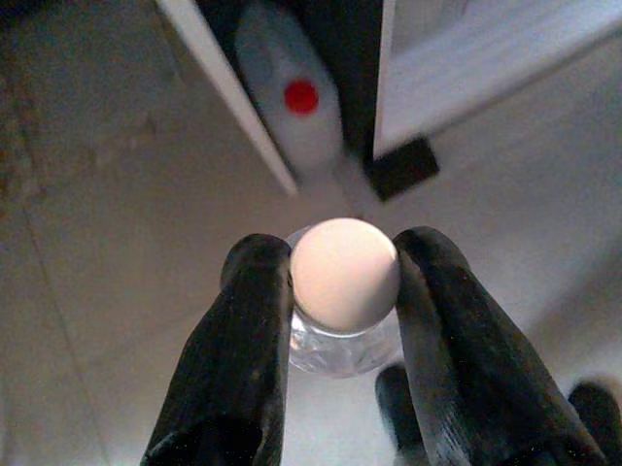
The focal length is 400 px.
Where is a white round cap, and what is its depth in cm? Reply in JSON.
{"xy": [344, 267], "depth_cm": 8.6}
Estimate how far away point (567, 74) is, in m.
0.673
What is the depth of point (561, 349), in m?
0.596
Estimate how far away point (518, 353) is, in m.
0.061
